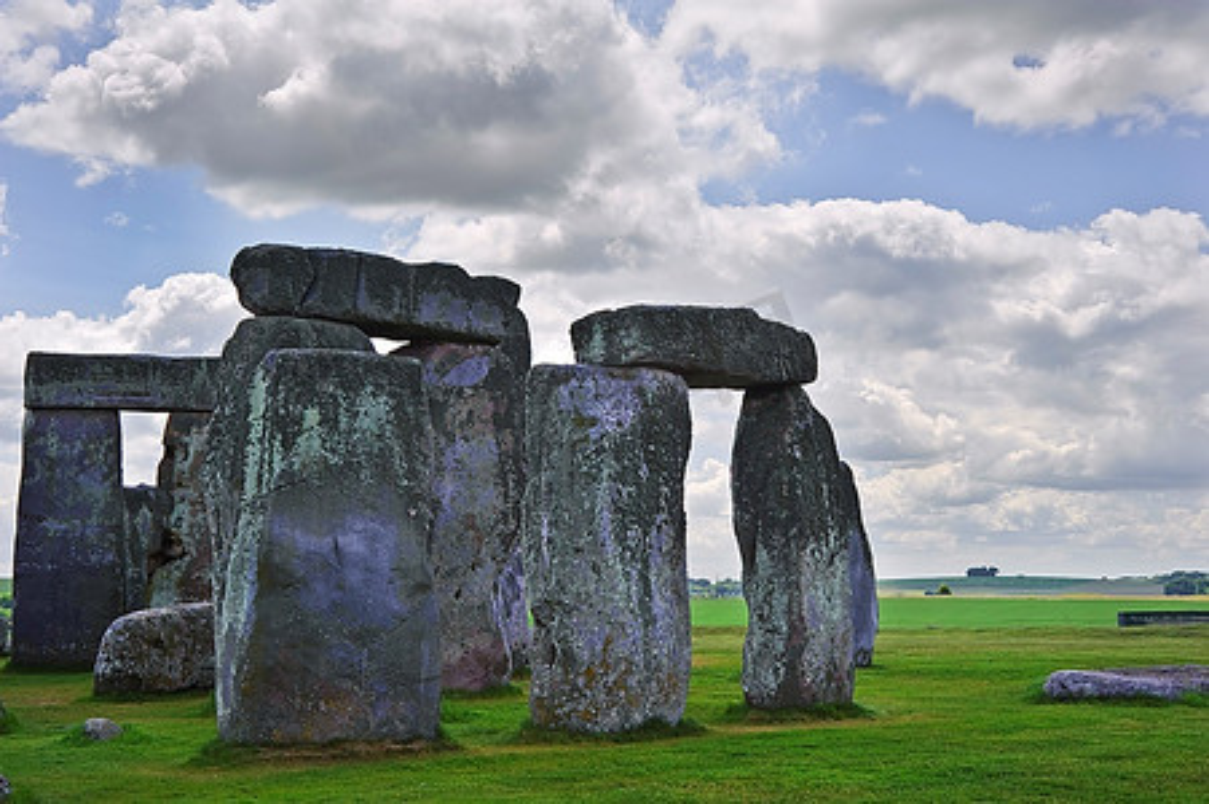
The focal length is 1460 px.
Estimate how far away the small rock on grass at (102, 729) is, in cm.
1300.0
